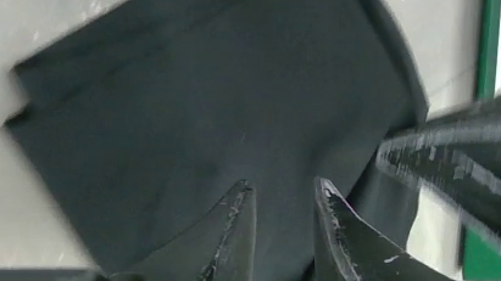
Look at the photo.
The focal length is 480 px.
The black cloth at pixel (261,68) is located 6 cm from the end effector's fingertips.
